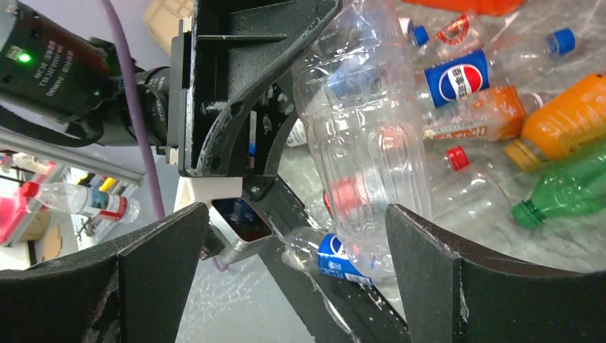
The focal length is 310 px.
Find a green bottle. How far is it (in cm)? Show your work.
Position in the image: (569, 194)
Opposite edges: (553, 163), (577, 216)
Apparent size = sqrt((577 - 553)**2 + (216 - 163)**2) = 58 px
True size ~ 5.9 cm
Distance from the camera = focal length * true size / apparent size = 310 * 5.9 / 58 = 31.5 cm
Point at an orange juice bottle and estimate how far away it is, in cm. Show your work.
Position in the image: (567, 124)
Opposite edges: (547, 103), (578, 147)
Apparent size = sqrt((578 - 547)**2 + (147 - 103)**2) = 54 px
True size ~ 5.6 cm
Distance from the camera = focal length * true size / apparent size = 310 * 5.6 / 54 = 32.1 cm
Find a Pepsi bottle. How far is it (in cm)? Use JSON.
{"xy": [520, 56], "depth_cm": 38.4}
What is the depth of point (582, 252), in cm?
32.9
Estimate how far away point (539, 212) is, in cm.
33.8
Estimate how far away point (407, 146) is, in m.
0.163
